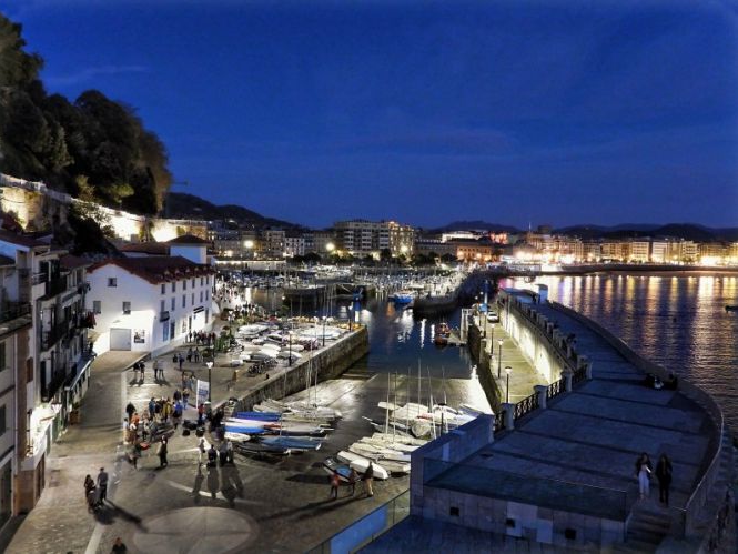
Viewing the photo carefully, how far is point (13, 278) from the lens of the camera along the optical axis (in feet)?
62.4

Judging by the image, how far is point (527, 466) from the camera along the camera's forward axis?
15367mm

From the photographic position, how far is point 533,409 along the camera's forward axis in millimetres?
20797

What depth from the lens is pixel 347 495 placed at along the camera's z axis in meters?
19.6

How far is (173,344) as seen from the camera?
42624 millimetres

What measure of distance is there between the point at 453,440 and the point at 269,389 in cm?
2057

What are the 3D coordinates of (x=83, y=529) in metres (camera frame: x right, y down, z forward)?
(-7.32, 6.47, 16.64)

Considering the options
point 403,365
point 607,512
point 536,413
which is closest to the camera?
point 607,512

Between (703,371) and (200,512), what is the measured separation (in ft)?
166

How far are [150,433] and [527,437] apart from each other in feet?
46.6

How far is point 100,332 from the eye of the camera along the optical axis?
38562mm

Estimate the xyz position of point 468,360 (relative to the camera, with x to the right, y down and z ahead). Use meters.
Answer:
(8.77, 7.31, 56.91)

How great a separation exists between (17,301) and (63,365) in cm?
684

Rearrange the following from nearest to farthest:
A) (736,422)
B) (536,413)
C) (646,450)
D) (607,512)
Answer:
(607,512)
(646,450)
(536,413)
(736,422)

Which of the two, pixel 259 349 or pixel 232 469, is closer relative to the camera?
pixel 232 469

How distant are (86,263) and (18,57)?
47454 millimetres

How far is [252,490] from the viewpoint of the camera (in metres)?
19.5

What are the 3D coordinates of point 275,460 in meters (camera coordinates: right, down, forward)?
(-3.30, 6.49, 22.95)

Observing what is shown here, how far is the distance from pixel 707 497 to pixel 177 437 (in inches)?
710

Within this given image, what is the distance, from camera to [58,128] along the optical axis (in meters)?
68.3

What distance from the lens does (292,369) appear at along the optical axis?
3872 cm

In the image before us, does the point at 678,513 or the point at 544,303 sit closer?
the point at 678,513

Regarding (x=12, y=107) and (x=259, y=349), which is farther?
(x=12, y=107)
